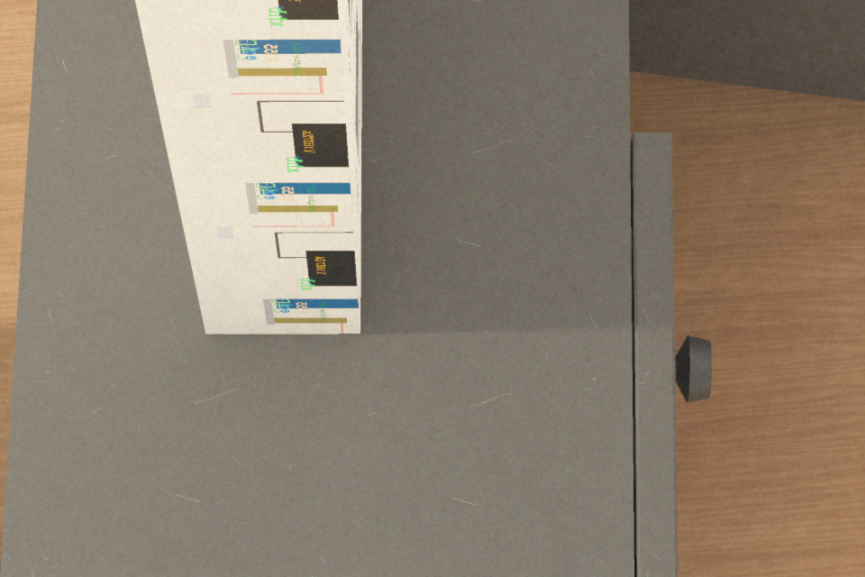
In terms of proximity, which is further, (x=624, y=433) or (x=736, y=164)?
(x=736, y=164)

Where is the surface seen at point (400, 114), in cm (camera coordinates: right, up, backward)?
(-1.2, 6.2, -109.8)

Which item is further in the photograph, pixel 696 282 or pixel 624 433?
pixel 696 282

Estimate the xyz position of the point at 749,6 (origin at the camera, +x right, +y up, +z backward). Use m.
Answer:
(0.146, 0.130, -1.407)

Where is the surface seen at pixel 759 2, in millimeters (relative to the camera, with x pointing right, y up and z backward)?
(150, 131, -1401)

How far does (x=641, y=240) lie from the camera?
108.1 cm

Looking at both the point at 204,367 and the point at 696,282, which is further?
the point at 696,282

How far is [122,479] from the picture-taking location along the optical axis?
1.051 meters

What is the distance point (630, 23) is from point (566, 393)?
416mm

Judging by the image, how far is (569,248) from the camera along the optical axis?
1080 mm

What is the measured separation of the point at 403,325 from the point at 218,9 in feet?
0.880

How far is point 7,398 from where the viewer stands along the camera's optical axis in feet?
4.713

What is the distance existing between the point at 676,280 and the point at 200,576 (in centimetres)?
47.2

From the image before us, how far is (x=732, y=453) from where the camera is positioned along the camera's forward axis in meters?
1.427

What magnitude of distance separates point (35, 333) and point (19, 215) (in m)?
0.407

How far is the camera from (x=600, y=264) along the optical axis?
1.078m

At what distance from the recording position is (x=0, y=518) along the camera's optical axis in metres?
1.416

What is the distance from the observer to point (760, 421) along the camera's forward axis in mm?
1432

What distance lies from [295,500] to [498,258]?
11.4 centimetres

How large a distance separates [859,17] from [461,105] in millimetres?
359

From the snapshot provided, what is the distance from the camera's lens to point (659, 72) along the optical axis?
1.488 meters
